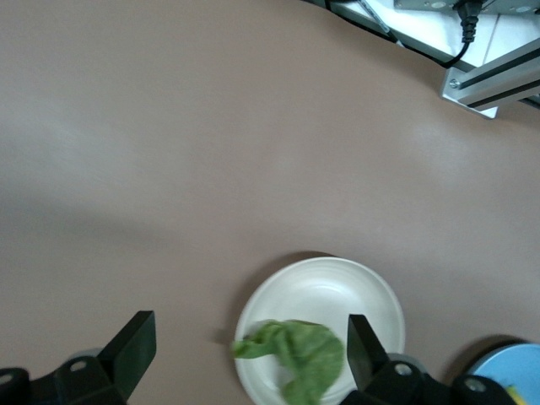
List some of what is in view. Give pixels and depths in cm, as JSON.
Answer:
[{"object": "beige plate", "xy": [337, 291], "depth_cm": 38.7}, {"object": "lettuce", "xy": [304, 355], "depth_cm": 37.4}, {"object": "blue plate", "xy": [519, 375], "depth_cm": 42.5}]

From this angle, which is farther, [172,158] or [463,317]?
[463,317]

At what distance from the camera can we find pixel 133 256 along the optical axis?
0.357 meters

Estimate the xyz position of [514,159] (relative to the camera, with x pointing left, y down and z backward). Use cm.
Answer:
(-32.3, -6.2, -43.3)

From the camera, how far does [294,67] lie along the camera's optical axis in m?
0.380

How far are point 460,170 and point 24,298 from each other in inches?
20.82

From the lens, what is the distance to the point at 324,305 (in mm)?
386

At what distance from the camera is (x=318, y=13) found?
1.255 ft

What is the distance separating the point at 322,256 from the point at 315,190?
80mm

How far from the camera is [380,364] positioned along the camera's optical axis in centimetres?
11.2

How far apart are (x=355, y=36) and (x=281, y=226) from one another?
0.245 m

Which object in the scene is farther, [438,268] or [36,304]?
[438,268]

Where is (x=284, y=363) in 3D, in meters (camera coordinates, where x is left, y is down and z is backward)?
(-0.014, 0.178, -0.369)

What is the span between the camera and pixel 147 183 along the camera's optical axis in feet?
1.170

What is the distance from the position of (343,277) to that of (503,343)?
257 millimetres

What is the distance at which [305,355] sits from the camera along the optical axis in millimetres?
374

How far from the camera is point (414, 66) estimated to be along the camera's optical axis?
1.327 ft
